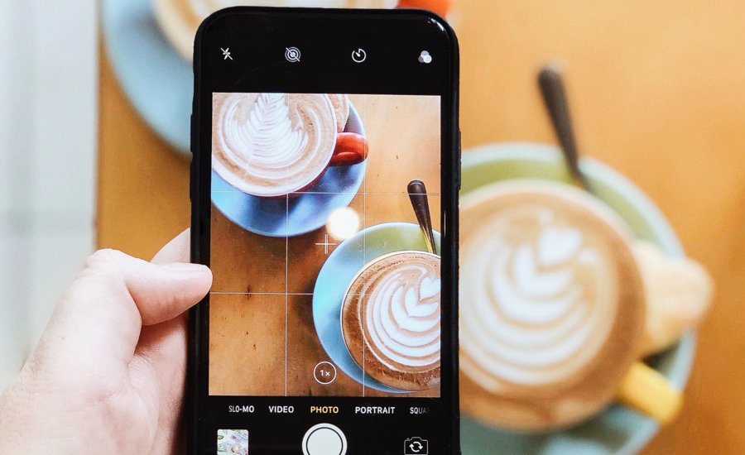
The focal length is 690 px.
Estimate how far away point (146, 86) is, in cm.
26.8
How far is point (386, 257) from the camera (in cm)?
21.8
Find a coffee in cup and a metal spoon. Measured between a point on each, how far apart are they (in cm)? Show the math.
Coffee in cup: pixel (544, 304), depth ≈ 26.2 cm
Metal spoon: pixel (561, 120), depth ≈ 27.3 cm
Gap across the image ≈ 7.2 cm
Depth gap = 27.3 − 26.2 = 1.1 cm
Distance = √(gap across the image² + depth gap²) = √(7.2² + 1.1²) = 7.3 cm
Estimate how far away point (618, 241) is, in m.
0.261
